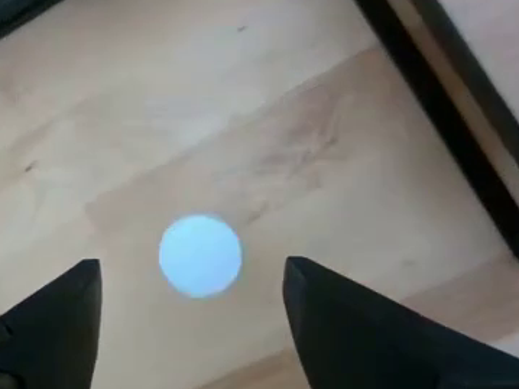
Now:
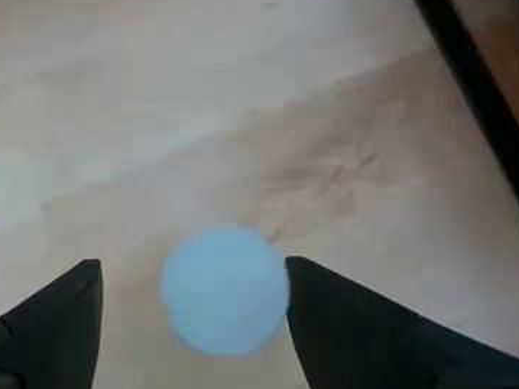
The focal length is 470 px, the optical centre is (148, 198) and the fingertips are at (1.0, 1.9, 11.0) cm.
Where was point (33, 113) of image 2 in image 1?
[72, 137]
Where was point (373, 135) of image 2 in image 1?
[332, 123]
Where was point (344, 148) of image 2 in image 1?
[310, 136]
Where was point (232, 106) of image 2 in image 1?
[219, 111]
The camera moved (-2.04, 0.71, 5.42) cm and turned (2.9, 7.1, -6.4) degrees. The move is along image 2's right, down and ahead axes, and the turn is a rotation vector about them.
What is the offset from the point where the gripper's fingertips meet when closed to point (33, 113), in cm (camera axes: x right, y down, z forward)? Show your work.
Match in image 1: (72, 137)
Lens distortion: small
Corrected for the turn = (72, 137) rotated by (-2.9, -7.1, 6.4) degrees = (18, 148)
Shift in y = 148 - 113 = 35 px
Pixels from centre = 148 - 198 = -50 px
Depth = (focal length * move down - pixels from centre * move ahead) / shift = (470 * 0.71 - (-50) * 5.42) / 35 = (333.7 - (-271)) / 35 = 604.7 / 35 = 17.3 cm
Right of the camera = (x - centre x) * depth / focal length = (33 - 148) * 17.3 / 470 = -4.2 cm
Down from the camera = (y - centre y) * depth / focal length = (113 - 198) * 17.3 / 470 = -3.1 cm
Offset = (right, down, depth) - fingertips = (-4.2, -3.1, 17.3) - (1.0, 1.9, 11.0) = (-5.2, -5.0, 6.3) cm
Between the fingers? no
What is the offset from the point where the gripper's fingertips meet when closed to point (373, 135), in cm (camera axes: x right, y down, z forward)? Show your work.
Match in image 1: (332, 123)
Lens distortion: small
Corrected for the turn = (332, 123) rotated by (-2.9, -7.1, 6.4) degrees = (272, 167)
Shift in x = 272 - 373 = -101 px
Pixels from centre = 272 - 148 = 124 px
Depth = (focal length * move right - pixels from centre * move ahead) / shift = (470 * (-2.04) - 124 * 5.42) / (-101) = (-958.8 - 672.08) / (-101) = -1630.88 / (-101) = 16.1 cm
Right of the camera = (x - centre x) * depth / focal length = (373 - 148) * 16.1 / 470 = 7.7 cm
Down from the camera = (y - centre y) * depth / focal length = (135 - 198) * 16.1 / 470 = -2.2 cm
Offset = (right, down, depth) - fingertips = (7.7, -2.2, 16.1) - (1.0, 1.9, 11.0) = (6.7, -4.1, 5.1) cm
Between the fingers? no
